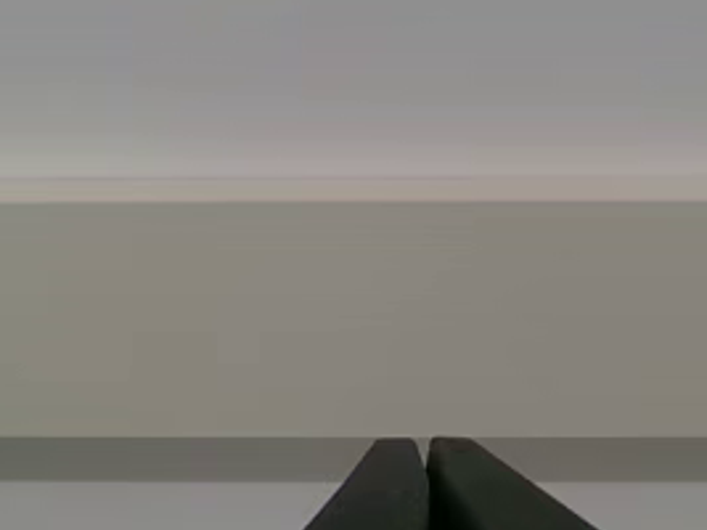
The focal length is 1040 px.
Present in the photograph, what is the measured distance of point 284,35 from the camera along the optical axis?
398 mm

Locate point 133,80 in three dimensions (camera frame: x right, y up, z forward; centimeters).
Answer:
(-8.6, 7.1, 40.2)

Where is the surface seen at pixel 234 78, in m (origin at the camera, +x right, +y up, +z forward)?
(-0.047, 0.073, 0.404)

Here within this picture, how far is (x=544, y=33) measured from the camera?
40.6 centimetres

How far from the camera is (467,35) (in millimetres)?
405

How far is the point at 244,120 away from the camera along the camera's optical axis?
0.414 meters

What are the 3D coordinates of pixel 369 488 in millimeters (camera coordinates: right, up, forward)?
(1, -19, 88)

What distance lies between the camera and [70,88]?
1.314ft

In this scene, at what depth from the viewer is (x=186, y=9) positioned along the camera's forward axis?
39.0 cm

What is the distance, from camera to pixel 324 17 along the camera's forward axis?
0.396 m

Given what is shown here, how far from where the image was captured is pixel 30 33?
0.391 meters

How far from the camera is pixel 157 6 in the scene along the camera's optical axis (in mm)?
389
